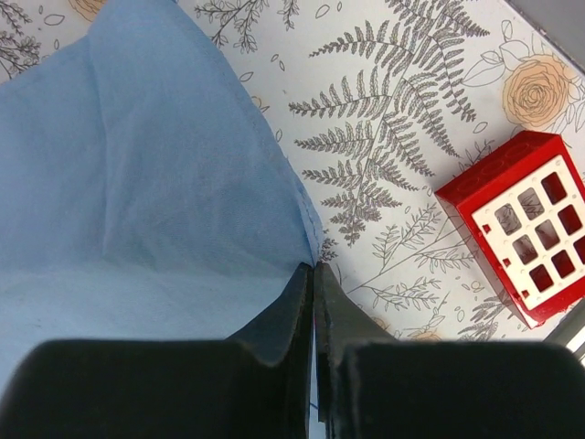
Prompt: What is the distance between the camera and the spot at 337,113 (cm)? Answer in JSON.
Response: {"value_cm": 21.9}

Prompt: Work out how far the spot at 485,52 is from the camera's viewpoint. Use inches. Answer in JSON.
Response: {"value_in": 8.3}

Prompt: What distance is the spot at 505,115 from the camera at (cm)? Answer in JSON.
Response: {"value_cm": 22.1}

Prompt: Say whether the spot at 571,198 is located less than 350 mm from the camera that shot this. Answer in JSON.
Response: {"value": true}

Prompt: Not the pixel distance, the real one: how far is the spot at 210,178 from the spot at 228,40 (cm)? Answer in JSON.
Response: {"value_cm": 7.3}

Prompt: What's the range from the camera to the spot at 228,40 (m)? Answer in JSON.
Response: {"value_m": 0.208}

